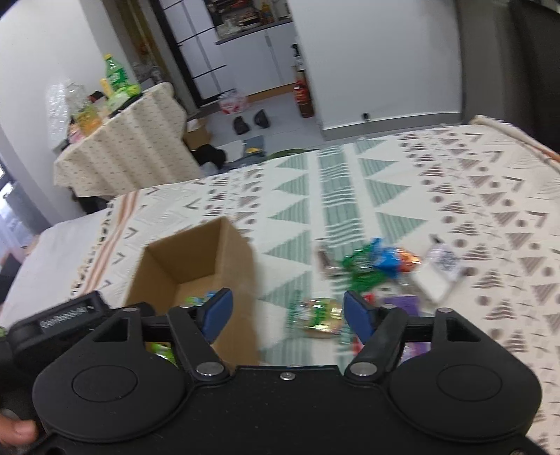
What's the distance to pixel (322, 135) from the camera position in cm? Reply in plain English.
I'd estimate 157.2cm.
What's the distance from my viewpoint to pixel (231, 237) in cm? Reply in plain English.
Its depth is about 31.6cm.
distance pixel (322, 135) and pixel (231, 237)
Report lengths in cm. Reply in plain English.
They're about 142.5cm apart.
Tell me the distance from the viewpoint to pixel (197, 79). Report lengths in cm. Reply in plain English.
272.7cm, roughly.
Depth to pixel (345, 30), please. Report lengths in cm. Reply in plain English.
About 102.4cm from the camera.
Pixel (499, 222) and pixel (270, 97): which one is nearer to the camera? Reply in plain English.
It's pixel (499, 222).
